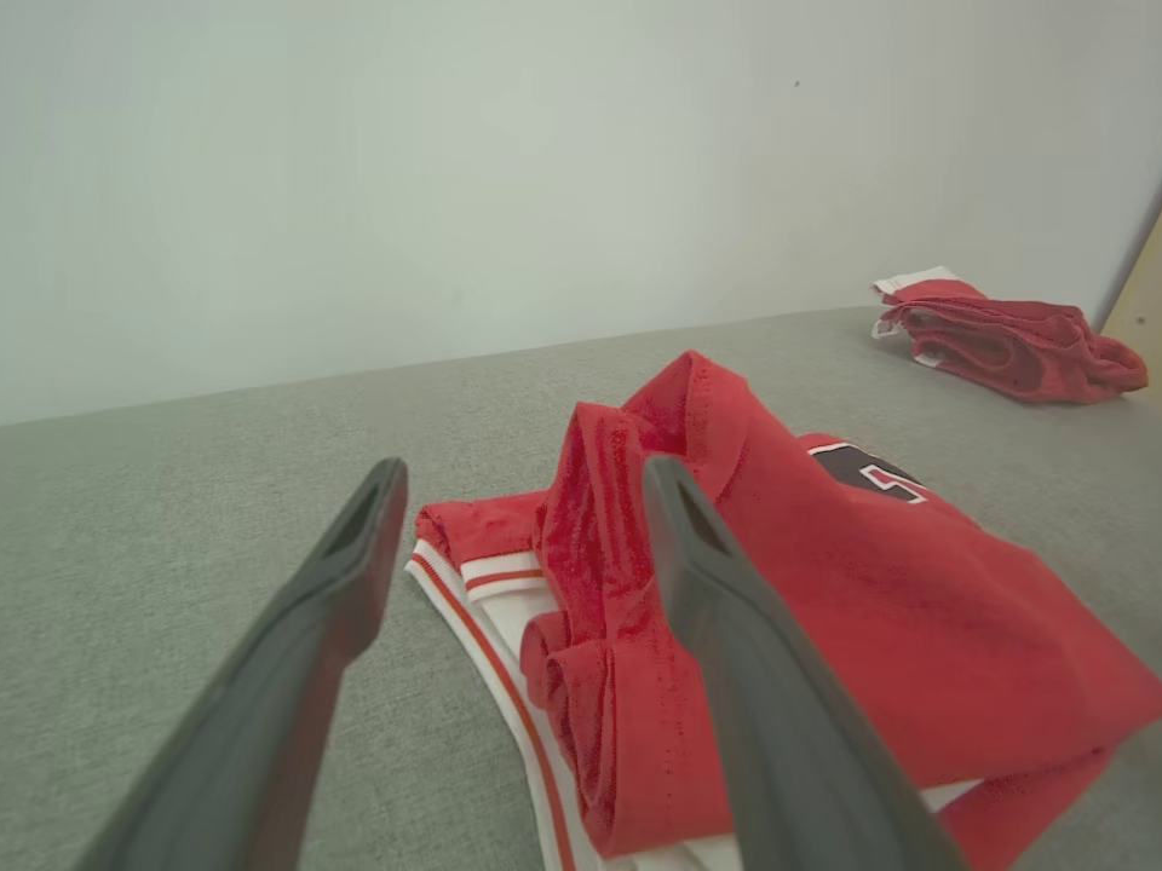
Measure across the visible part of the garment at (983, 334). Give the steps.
True size ≈ 18.2 cm
Edge pixels: (891, 307), (1146, 383)
Size in pixels = √((1146 - 891)² + (383 - 307)²) = 266 px
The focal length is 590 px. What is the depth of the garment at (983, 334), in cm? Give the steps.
Depth = focal length · true size / size in pixels = 590 · 18.2 / 266 = 40.4 cm
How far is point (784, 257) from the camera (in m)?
0.72
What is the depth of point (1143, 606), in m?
0.25
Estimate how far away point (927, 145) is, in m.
0.72
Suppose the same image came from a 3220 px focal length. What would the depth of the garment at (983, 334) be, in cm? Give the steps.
Depth = focal length · true size / size in pixels = 3220 · 18.2 / 266 = 220.3 cm
